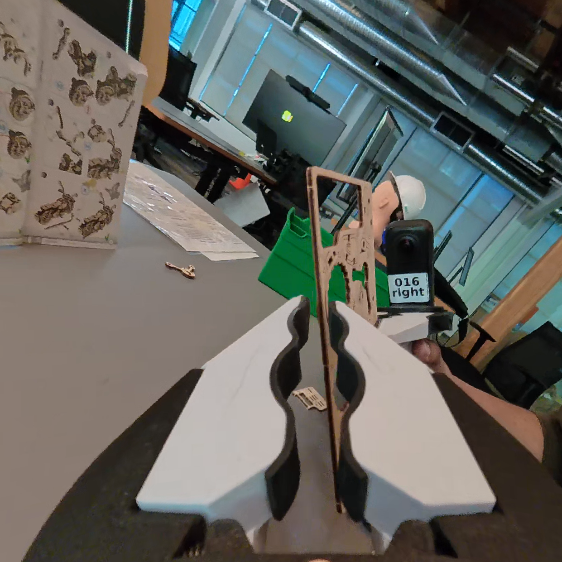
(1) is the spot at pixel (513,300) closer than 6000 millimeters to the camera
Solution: yes
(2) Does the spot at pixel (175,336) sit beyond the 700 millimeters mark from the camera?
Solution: no
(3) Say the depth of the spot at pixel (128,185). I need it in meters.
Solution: 0.60 meters
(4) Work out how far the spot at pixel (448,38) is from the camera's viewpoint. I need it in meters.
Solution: 4.28 meters
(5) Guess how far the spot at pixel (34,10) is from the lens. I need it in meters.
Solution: 0.28 meters
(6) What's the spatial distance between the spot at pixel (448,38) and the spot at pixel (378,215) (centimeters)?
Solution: 365 centimeters
